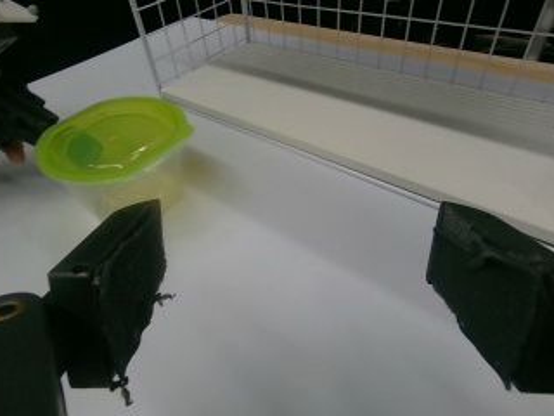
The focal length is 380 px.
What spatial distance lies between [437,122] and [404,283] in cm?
16.3

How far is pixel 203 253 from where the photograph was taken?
0.842 ft

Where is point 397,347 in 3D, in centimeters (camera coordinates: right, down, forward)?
(6.3, 7.3, 20.1)

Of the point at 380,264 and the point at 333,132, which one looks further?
the point at 333,132

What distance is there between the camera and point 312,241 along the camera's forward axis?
0.258 metres

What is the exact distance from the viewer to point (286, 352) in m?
0.202

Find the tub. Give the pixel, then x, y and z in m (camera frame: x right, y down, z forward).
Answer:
(113,148), at (-0.127, -0.047, 0.286)

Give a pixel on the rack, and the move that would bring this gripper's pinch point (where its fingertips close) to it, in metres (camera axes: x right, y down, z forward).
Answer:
(412, 96), offset (0.124, -0.112, 0.247)

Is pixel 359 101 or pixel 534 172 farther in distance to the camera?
pixel 359 101

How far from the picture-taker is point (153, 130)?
0.287 m

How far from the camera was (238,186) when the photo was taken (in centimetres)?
30.7

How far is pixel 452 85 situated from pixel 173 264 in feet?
1.006

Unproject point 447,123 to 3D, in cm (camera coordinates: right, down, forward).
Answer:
(14.3, -7.1, 32.2)

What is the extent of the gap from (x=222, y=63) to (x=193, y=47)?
4.22 inches

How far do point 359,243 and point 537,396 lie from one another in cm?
11.8

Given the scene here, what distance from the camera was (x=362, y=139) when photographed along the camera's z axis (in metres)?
0.316

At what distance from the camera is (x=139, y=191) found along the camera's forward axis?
267 millimetres

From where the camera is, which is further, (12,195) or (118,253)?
(12,195)

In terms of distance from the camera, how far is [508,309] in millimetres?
73
